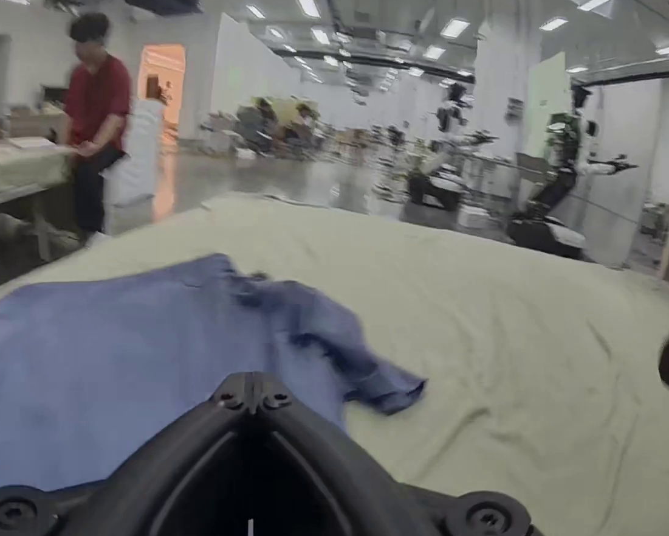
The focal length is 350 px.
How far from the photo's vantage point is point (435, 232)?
1141mm

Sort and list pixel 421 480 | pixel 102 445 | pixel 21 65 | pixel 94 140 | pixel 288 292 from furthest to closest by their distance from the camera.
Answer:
pixel 21 65
pixel 94 140
pixel 288 292
pixel 421 480
pixel 102 445

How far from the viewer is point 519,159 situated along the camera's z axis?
12.003 ft

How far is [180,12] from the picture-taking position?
17.921ft

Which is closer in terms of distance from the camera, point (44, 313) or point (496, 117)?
point (44, 313)

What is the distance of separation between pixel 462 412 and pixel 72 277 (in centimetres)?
58.2

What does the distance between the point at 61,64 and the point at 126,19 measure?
6.245ft

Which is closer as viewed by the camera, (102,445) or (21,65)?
(102,445)

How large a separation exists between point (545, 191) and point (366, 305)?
9.038ft

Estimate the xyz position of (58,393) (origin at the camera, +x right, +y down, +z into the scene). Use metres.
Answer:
(-0.238, 0.124, 0.230)

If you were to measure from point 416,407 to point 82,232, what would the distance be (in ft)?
5.197

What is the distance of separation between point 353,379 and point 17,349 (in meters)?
0.361

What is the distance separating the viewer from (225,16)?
5749mm

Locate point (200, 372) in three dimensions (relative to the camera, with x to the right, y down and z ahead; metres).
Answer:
(-0.133, 0.110, 0.328)

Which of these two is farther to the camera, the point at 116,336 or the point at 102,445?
the point at 116,336

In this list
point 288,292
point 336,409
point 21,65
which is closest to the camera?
point 336,409

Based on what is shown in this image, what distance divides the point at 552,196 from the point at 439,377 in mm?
2840

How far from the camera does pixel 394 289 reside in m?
0.650

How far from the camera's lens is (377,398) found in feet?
1.143

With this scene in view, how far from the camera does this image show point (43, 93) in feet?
14.481

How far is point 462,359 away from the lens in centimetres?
46.6

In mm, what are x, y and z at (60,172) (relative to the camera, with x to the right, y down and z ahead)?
(-1130, -384, 1081)

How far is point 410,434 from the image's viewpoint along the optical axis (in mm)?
323
